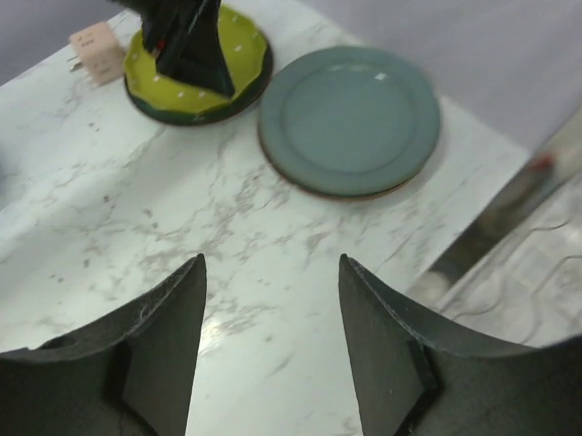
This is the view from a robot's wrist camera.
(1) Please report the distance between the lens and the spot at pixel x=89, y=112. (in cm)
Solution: 55.0 cm.
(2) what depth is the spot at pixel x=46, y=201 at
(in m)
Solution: 0.492 m.
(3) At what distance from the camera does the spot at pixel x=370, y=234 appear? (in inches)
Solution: 17.9 in.
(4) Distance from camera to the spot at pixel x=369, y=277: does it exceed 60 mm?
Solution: Yes.
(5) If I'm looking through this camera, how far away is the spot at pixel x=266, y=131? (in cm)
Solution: 48.0 cm.
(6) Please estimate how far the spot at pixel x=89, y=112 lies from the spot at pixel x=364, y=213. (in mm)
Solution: 411 mm.
